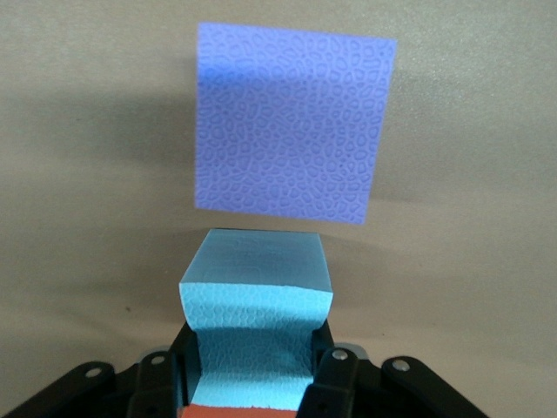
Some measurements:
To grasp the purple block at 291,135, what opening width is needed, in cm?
9.2 centimeters
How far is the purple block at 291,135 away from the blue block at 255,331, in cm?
9.4 centimeters
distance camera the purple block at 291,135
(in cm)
16.9 centimeters
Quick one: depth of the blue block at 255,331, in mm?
139 millimeters
